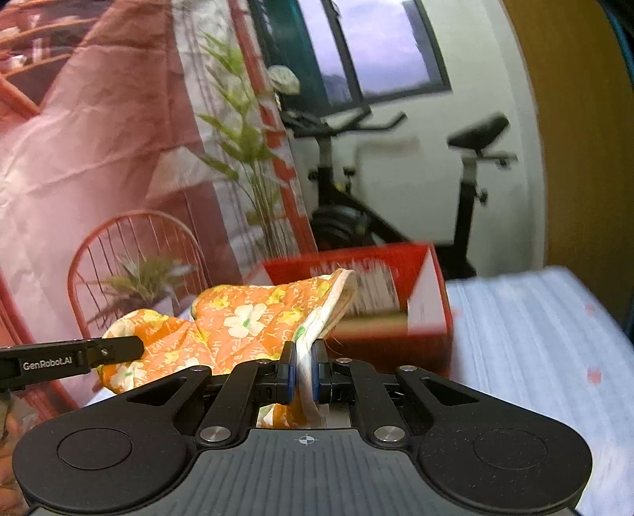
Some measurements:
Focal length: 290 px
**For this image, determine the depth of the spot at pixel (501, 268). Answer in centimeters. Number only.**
114.3

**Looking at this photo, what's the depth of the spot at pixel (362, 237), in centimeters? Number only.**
116.7

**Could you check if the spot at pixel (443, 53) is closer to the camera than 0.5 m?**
No

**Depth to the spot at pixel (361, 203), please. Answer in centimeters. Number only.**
114.7

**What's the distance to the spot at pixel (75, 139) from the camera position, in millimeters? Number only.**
487

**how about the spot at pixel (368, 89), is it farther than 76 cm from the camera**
Yes

